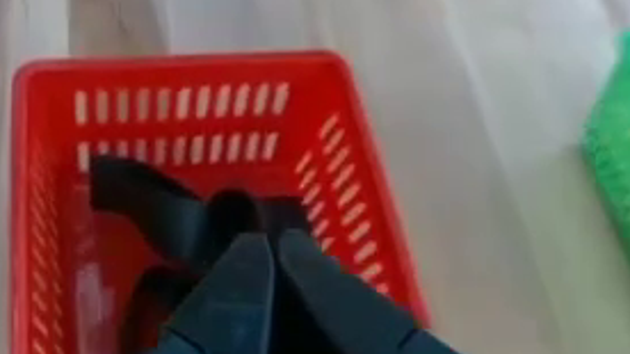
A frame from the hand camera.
range delta pixel <480, 117> minus pixel <71, 67> ... 0.106 m
pixel <487, 110> depth value ... 0.339 m
pixel <320, 108> distance from lens ... 0.266 m
more distant of pixel <281, 149> / pixel <117, 325> ... pixel <281, 149>
pixel <539, 33> depth estimate ... 0.373 m
point-to-point distance pixel <480, 117>–pixel <281, 149> ... 0.100 m
